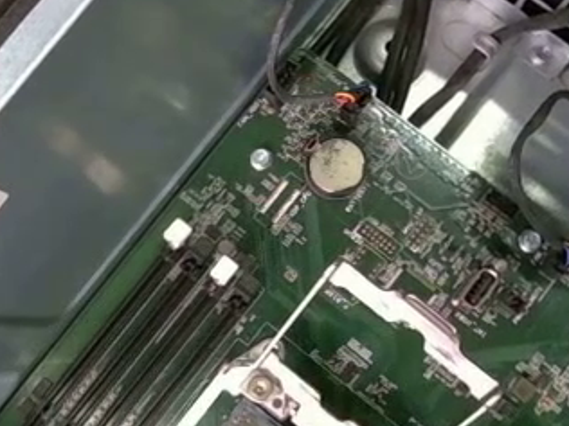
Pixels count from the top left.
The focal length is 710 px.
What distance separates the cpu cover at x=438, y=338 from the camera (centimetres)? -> 25.0 centimetres.
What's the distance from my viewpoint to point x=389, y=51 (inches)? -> 11.0 inches.
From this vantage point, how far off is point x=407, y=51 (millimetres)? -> 278 millimetres.
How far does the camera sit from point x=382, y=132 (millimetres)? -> 263 millimetres.
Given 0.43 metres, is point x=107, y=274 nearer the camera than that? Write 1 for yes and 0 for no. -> 1
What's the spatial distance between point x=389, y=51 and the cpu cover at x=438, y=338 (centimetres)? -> 11.2 centimetres.
